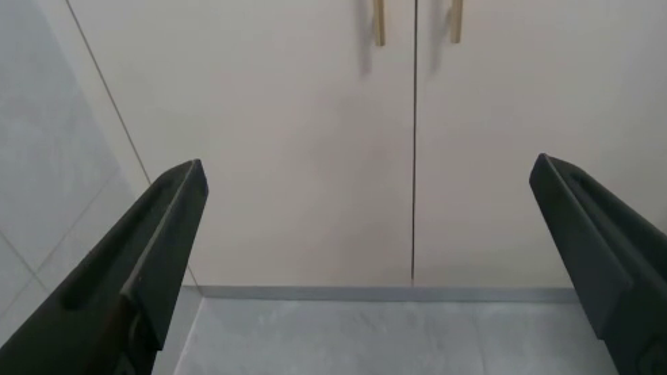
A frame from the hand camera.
Q: How far away from the viewer does the cupboard doors at (414, 106) sit, in centimetres? Format: JSON
A: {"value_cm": 57.5}
Q: How far away from the viewer does point (186, 77) sit, in centimetres? Format: JSON
A: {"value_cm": 56.7}
Q: How far away from the viewer does point (203, 34) sit, in centimetres? Format: JSON
A: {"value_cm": 52.9}
Q: How far away from the viewer does point (539, 295) sit, in centimetres? Format: JSON
A: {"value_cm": 87.4}
Q: How far away from the viewer does point (329, 33) sit, in centimetres? Format: JSON
A: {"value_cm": 51.8}
Q: How far away from the viewer does point (52, 163) sit, in centimetres? Format: JSON
A: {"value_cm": 53.8}
Q: How far off is point (641, 374) from whoever took this picture, in centimetres? Format: JSON
A: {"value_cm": 8.0}
Q: How far is point (371, 278) from me, looking through this camera, in centimetres? Format: JSON
A: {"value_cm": 81.0}
